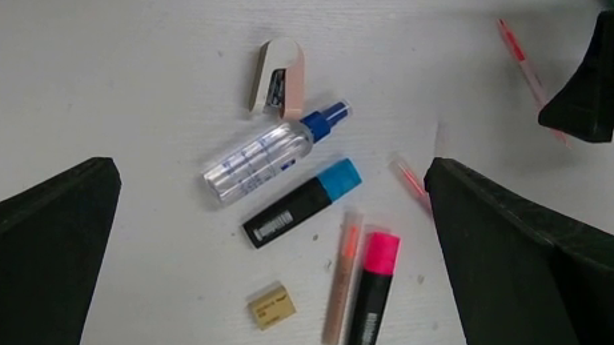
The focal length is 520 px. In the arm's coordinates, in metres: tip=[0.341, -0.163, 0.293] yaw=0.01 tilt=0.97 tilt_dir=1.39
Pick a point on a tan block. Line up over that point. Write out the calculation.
Tan block: pixel (272, 307)
Where the gripper would land: (196, 151)
Offset right in the image ≈ 0.060 m
Offset up in the image ≈ -0.127 m
Image right, in the arm's axes = (cos(yaw), sin(yaw)) = (cos(0.01), sin(0.01)) = (1.000, 0.010)
Image up, in the arm's axes = (-sin(yaw), cos(yaw)) = (-0.010, 1.000)
Move = offset right * image right + offset up * image up = 0.060 * (1.000, 0.010) + (-0.127) * (-0.010, 1.000) = (0.061, -0.126) m
New position = tip + move = (0.341, -0.163) + (0.061, -0.126) = (0.402, -0.289) m
Length of the move = sqrt(0.061^2 + (-0.126)^2) = 0.140 m
Lined up before the move (within 0.02 m)? 0.140 >= 0.02, so no
